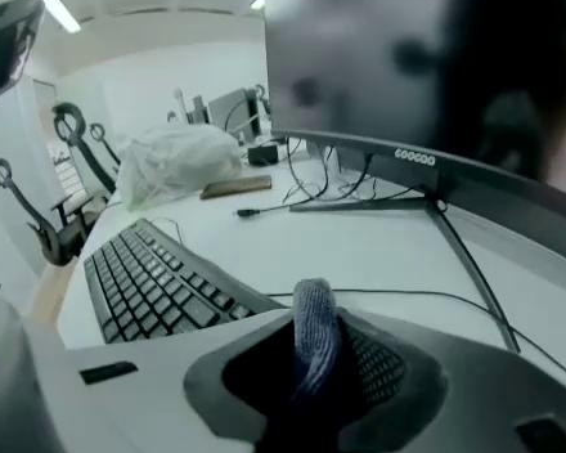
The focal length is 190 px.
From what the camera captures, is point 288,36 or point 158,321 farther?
point 288,36

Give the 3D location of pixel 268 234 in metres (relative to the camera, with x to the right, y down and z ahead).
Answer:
(-0.021, 0.012, 0.271)

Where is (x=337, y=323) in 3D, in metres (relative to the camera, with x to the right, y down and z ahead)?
(0.027, 0.051, 0.092)

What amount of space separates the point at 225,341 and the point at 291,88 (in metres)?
0.34

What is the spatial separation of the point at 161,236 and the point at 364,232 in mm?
288

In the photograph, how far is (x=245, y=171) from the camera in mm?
519

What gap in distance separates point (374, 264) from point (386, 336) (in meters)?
0.14

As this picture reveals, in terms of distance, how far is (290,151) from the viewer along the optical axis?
0.54 metres

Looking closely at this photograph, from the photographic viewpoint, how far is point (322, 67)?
20.6cm

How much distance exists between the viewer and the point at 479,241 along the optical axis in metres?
0.17

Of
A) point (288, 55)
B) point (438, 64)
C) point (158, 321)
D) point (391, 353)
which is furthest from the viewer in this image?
point (288, 55)

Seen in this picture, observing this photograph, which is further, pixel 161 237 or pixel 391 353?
pixel 161 237

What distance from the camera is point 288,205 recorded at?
0.33m

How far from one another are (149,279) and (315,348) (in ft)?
0.65

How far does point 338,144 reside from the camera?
240 mm

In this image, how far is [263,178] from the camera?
44.2cm

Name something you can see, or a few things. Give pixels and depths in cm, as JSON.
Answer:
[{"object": "grey-blue cloth", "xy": [311, 335], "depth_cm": 8.7}, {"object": "keyboard", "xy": [155, 274], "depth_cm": 20.4}]

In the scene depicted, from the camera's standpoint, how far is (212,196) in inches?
16.08
